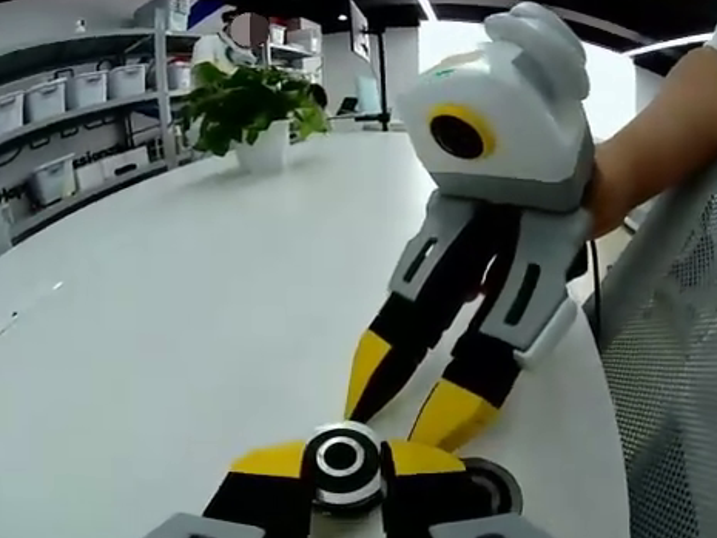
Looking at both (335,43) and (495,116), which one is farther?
(335,43)

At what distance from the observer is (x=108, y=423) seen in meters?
0.137

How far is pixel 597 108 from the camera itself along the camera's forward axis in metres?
3.984

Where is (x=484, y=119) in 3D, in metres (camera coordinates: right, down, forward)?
(0.045, -0.054, 0.102)

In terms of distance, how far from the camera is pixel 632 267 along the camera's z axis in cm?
19.8

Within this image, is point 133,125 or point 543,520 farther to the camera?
point 133,125

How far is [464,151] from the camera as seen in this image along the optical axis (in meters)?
0.120

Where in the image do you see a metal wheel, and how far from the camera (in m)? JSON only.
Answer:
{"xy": [341, 469], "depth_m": 0.112}

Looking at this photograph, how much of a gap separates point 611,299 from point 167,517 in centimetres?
33.5

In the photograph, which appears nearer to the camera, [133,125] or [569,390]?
[569,390]

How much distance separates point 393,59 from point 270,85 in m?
5.252

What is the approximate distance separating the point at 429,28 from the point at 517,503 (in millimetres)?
6098

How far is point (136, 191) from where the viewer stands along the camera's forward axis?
783 millimetres

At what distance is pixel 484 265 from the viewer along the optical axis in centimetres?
16.0

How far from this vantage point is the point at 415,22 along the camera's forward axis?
436.7cm

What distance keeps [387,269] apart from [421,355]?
5.79 inches

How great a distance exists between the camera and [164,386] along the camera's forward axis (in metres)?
0.169

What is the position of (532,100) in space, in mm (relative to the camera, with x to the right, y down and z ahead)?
(61, -60, 92)
